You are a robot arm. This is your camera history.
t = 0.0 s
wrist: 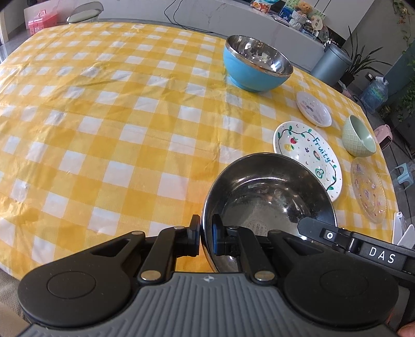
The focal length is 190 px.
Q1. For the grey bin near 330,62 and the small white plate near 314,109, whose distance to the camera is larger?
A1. grey bin

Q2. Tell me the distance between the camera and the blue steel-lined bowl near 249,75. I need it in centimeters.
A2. 26.9

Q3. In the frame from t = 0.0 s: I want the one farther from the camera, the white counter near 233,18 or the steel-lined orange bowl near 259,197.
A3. white counter

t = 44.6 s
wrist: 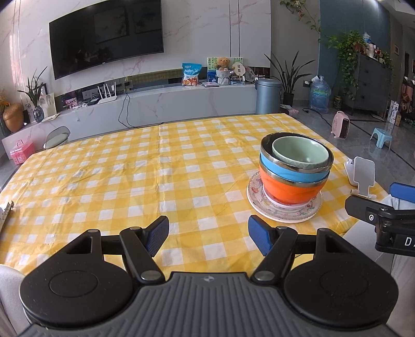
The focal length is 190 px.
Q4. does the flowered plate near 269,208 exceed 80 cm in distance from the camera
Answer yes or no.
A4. no

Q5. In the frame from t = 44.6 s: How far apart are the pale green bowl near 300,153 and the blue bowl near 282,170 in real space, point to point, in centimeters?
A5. 9.0

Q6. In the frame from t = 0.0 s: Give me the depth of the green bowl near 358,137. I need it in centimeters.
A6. 28.6

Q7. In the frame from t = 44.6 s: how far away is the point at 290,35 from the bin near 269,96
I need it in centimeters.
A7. 100.4

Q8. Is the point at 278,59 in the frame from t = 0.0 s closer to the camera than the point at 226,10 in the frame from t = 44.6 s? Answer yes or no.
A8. yes

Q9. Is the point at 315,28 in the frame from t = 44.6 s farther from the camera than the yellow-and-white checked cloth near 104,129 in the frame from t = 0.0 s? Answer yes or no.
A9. yes

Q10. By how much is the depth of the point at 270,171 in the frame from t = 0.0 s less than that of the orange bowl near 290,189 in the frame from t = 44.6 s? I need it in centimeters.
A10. 9.5

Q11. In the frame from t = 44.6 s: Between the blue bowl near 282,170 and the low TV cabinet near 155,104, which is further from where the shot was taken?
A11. low TV cabinet

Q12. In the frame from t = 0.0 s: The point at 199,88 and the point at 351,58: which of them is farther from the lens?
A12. point at 351,58

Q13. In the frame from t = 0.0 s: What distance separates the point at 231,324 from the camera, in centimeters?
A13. 3.9

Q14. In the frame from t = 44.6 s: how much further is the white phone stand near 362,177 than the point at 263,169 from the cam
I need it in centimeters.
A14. 4.8

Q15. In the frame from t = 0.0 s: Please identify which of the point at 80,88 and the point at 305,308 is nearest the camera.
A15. point at 305,308

